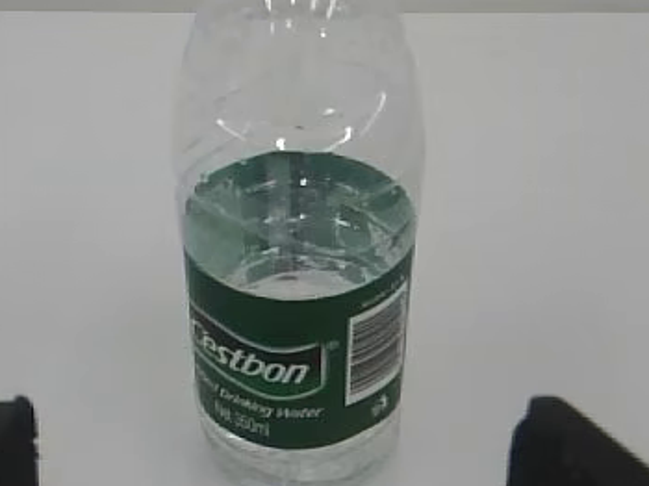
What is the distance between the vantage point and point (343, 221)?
0.203m

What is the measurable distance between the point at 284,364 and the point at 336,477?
50 mm

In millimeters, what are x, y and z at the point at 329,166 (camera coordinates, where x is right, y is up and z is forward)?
(1, 17, 198)

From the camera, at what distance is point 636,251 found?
0.351 meters

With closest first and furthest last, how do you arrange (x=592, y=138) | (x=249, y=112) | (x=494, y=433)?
(x=249, y=112) → (x=494, y=433) → (x=592, y=138)

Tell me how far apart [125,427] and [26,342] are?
5.6 centimetres

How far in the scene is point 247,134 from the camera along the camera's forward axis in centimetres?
19.5

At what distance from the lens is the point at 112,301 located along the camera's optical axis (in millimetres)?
326

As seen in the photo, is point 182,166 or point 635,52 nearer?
point 182,166

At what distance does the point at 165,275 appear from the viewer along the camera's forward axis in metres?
0.338

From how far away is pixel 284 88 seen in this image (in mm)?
192

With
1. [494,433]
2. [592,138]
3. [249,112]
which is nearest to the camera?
[249,112]

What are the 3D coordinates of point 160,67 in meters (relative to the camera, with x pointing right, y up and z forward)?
(-0.085, 0.091, 0.469)

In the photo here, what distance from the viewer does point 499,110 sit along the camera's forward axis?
43.4 centimetres

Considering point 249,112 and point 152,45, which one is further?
point 152,45

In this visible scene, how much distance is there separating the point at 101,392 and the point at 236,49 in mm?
144

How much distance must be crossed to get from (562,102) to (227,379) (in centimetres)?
27.1

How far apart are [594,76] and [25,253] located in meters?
0.287

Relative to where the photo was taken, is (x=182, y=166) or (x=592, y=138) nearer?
(x=182, y=166)

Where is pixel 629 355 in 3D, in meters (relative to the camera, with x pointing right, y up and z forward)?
(0.100, -0.037, 0.307)

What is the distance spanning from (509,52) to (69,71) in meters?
0.229

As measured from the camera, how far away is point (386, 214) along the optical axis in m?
0.208

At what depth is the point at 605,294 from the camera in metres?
0.331
